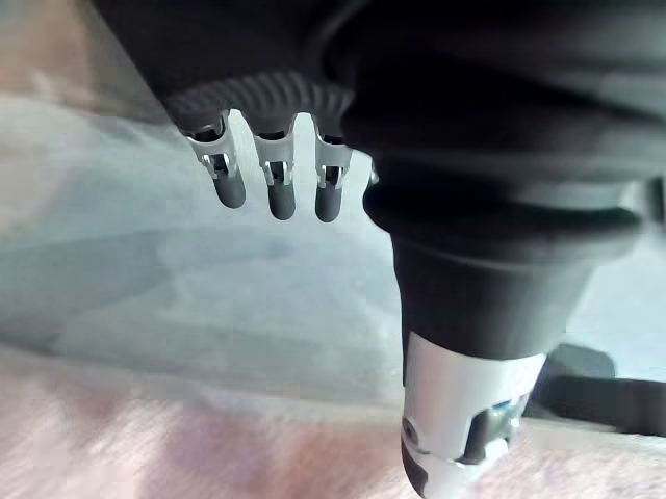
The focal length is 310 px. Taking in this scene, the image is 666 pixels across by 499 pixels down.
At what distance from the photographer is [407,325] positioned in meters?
0.072

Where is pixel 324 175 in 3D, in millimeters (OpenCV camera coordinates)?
(-8, -40, 146)

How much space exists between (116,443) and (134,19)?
0.539ft

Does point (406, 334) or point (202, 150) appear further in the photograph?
point (202, 150)

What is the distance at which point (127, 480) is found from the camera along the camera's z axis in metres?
0.138

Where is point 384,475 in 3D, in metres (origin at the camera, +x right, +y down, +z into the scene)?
(0.021, 0.106, 0.154)

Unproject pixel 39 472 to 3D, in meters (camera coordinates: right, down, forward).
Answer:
(-0.131, 0.092, 0.132)

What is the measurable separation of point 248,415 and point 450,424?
11.3cm

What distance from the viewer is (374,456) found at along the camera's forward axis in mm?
155

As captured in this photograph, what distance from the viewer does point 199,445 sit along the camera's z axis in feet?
0.480

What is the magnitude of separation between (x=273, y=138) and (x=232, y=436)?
136 millimetres

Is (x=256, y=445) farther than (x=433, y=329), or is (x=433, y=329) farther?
(x=256, y=445)

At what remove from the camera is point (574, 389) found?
0.173 m

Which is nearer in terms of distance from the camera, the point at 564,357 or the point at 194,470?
the point at 194,470

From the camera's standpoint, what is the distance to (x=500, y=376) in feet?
0.205

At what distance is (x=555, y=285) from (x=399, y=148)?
0.116ft

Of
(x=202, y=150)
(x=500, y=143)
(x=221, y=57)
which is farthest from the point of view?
(x=202, y=150)

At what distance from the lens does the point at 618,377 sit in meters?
0.181

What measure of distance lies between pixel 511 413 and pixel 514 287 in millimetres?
32

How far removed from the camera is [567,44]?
3.8cm

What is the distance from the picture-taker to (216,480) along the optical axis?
5.67 inches

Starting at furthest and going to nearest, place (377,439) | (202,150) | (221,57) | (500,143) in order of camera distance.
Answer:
(377,439)
(202,150)
(221,57)
(500,143)

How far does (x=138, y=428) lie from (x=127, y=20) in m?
0.158
